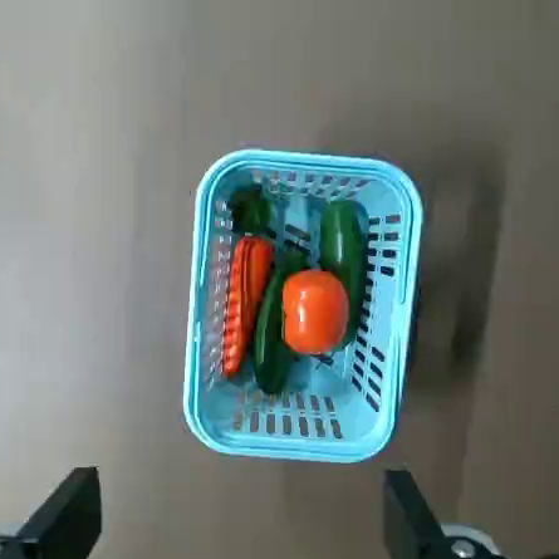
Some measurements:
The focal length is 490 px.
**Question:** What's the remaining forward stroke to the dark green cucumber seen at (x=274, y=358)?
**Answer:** 39.0 cm more.

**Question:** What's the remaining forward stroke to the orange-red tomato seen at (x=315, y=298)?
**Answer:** 33.1 cm more.

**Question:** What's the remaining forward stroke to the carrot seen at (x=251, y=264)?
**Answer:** 39.0 cm more.

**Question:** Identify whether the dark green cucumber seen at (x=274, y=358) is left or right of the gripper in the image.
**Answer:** Right, judging by the image.

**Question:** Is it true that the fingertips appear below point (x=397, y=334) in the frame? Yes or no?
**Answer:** Yes.

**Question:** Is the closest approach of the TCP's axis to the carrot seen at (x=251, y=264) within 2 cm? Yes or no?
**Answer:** no

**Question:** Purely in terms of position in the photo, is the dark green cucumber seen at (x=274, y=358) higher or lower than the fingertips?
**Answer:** In the photo, the dark green cucumber seen at (x=274, y=358) appears higher than the fingertips.

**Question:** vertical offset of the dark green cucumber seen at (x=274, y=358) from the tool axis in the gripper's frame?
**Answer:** You'd move 5.3 cm down.

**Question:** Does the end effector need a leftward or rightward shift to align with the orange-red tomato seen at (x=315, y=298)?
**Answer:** Right for the orange-red tomato seen at (x=315, y=298).

